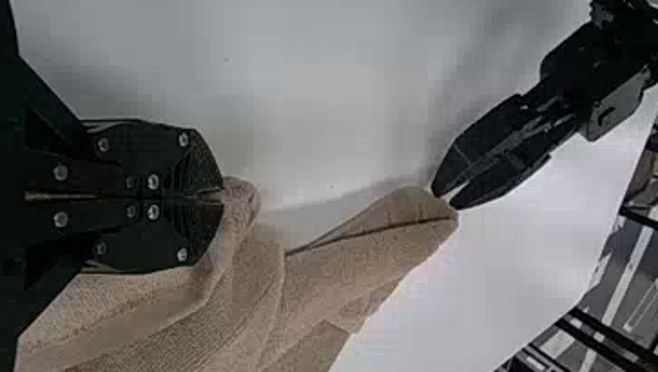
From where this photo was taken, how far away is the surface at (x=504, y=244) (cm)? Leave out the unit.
50.3
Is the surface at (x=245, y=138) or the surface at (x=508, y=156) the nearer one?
surface at (x=245, y=138)
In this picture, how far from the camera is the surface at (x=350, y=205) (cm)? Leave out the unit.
31.5
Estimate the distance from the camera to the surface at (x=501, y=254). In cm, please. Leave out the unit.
50.9
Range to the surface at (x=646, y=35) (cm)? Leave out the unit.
27.4
